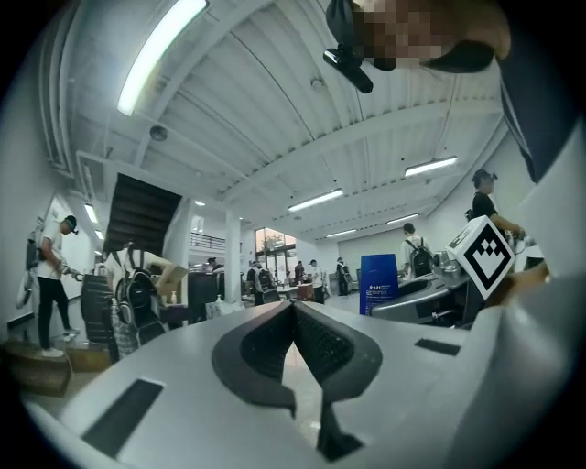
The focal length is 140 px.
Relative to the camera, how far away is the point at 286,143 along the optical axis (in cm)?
183.6

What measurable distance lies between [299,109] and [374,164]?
1825mm

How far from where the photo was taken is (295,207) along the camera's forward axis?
3050 millimetres

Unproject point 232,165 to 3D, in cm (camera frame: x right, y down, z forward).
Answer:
(-98.8, -116.4, 207.5)

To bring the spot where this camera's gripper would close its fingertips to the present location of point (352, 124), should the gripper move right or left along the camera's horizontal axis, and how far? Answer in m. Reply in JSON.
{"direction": "right", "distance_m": 0.843}

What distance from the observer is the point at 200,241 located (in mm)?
4524

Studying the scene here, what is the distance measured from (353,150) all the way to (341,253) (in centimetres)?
426.5

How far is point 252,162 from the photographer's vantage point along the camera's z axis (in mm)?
2097

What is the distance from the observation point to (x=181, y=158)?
65.64 inches

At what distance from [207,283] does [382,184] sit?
4562 mm

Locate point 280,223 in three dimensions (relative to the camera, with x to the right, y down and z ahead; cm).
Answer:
(-34.7, -38.5, 443.2)

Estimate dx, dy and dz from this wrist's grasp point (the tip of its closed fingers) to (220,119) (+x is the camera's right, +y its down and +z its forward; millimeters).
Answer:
(-874, -1462, 1182)

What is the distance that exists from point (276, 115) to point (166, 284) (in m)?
2.68

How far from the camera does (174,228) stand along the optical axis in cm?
257.1

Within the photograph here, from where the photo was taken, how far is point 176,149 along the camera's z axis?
1.50 m

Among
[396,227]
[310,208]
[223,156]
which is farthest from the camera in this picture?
[396,227]

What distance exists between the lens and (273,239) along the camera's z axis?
503.3cm

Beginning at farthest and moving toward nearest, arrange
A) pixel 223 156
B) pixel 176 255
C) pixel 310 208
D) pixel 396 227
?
pixel 396 227 > pixel 310 208 > pixel 176 255 > pixel 223 156

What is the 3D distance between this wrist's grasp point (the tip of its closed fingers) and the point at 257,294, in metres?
2.46

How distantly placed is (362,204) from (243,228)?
4.21 m

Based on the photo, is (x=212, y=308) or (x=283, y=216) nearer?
(x=212, y=308)

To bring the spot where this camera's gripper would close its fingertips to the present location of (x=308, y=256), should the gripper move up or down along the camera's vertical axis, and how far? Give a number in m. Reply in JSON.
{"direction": "down", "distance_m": 0.756}

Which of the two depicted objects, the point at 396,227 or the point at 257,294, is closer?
the point at 257,294

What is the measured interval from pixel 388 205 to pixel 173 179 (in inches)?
225.09

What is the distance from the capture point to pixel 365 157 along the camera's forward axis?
2.15 metres

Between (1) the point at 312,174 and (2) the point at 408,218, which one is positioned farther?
(2) the point at 408,218

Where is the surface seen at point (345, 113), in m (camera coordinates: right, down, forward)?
(0.705, -1.588, 1.396)
